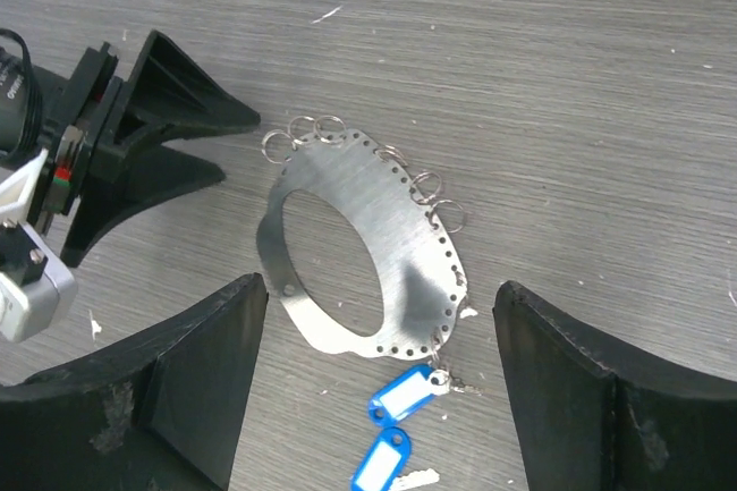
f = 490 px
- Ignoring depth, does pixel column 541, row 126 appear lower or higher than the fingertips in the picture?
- higher
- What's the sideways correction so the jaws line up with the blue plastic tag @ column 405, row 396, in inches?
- 0.6 in right
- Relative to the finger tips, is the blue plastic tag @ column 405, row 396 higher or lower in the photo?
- lower
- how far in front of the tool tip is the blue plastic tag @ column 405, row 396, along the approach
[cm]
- ~3.3 cm
